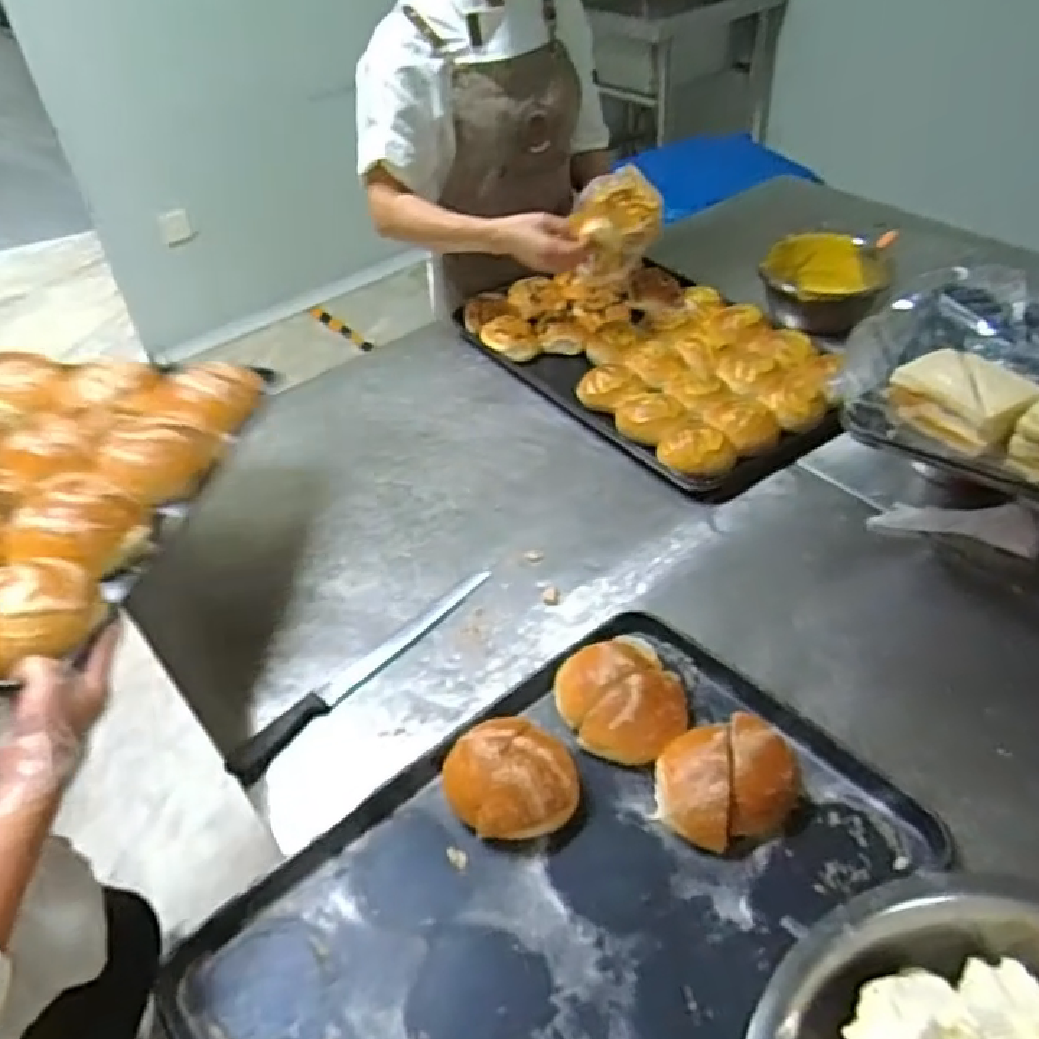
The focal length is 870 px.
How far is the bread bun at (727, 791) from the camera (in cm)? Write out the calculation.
Opposite edges: (654, 782), (801, 782)
Actual size across the view ≈ 13.7 cm
Size in the image = 801 - 654 = 147 px
Depth = focal length * actual size / size in the image = 870 * 13.7 / 147 = 81.1 cm
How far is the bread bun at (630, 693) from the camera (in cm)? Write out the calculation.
Opposite edges: (575, 651), (662, 750)
Actual size across the view ≈ 13.4 cm
Size in the image = sqrt((662 - 575)^2 + (750 - 651)^2) = 132 px
Depth = focal length * actual size / size in the image = 870 * 13.4 / 132 = 88.3 cm
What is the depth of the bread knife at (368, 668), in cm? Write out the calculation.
Opposite edges: (239, 781), (479, 573)
Actual size across the view ≈ 35.4 cm
Size in the image = sqrt((479 - 239)^2 + (781 - 573)^2) = 318 px
Depth = focal length * actual size / size in the image = 870 * 35.4 / 318 = 96.8 cm
